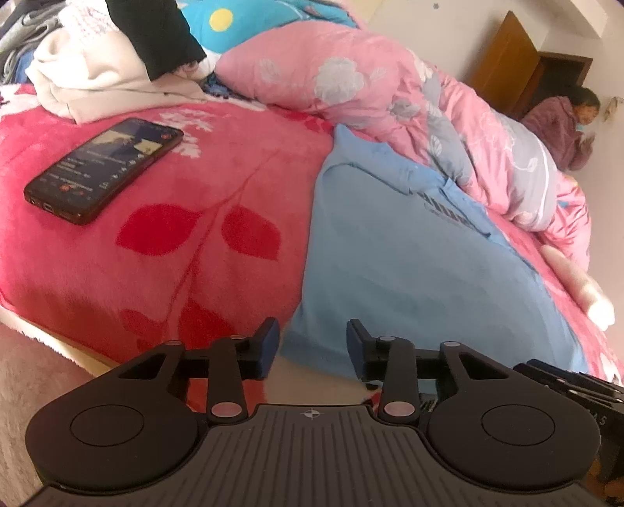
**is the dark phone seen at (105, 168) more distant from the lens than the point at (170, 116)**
no

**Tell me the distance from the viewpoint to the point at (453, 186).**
0.635 m

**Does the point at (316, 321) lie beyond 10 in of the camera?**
no

